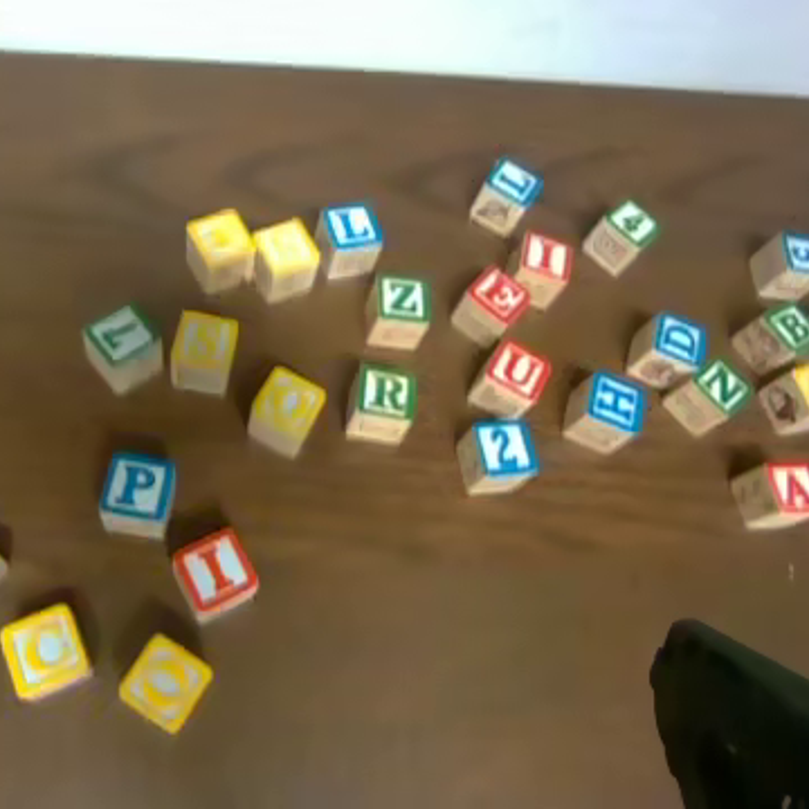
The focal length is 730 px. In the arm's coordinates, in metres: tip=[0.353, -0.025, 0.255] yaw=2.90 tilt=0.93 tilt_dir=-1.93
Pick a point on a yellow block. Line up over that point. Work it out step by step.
Yellow block: at (46, 652)
Spot straight below the gripper: (198, 735)
Offset right in the image ≈ -0.067 m
Offset up in the image ≈ 0.029 m
Image right, in the arm's axes = (cos(yaw), sin(yaw)) = (cos(2.90), sin(2.90)) = (-0.971, 0.239)
Image up, in the arm's axes = (-sin(yaw), cos(yaw)) = (-0.239, -0.971)
Move = offset right × image right + offset up × image up = -0.067 × (-0.971, 0.239) + 0.029 × (-0.239, -0.971) = (0.058, -0.044) m
New position = tip + move = (0.353, -0.025) + (0.058, -0.044) = (0.411, -0.069) m
Distance to move = √(0.058² + (-0.044)²) = 0.073 m
Lined up before moving (within 0.02 m)? 0.073 ≥ 0.02, so no
